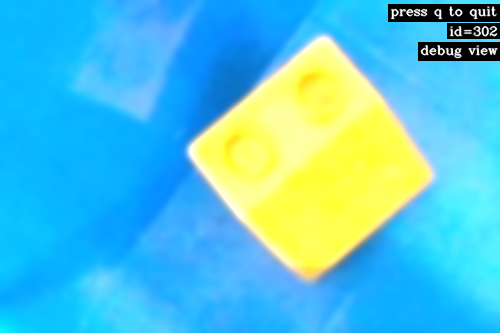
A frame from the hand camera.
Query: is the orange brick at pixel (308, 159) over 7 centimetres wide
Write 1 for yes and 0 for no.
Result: 0
